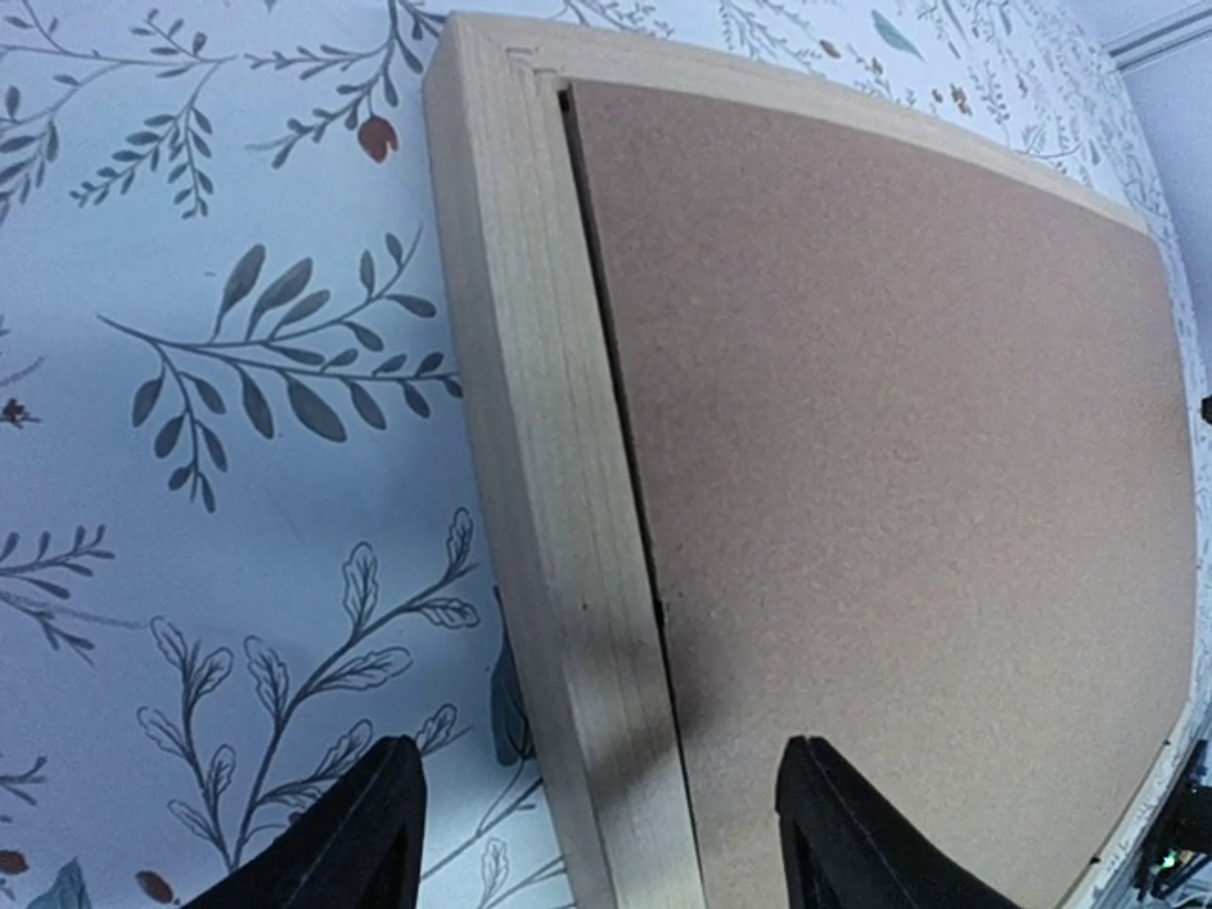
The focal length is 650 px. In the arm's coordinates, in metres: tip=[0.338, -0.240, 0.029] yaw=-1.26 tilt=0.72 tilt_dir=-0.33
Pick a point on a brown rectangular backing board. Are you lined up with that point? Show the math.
Brown rectangular backing board: at (898, 360)
Where the gripper would land if lowered vertically: (573, 751)
Error right in the image ≈ 0.089 m
Error up in the image ≈ 0.078 m
Image right, in the arm's axes = (cos(yaw), sin(yaw)) = (cos(-1.26), sin(-1.26)) = (0.306, -0.952)
Image up, in the arm's axes = (-sin(yaw), cos(yaw)) = (0.952, 0.306)
Move = error right · image right + error up · image up = 0.089 · (0.306, -0.952) + 0.078 · (0.952, 0.306) = (0.101, -0.061) m
Target = tip + move = (0.338, -0.240) + (0.101, -0.061) = (0.439, -0.301) m
Distance to move = √(0.101² + (-0.061)²) = 0.118 m
Lined up (within 0.02 m)? 0.118 ≥ 0.02, so no
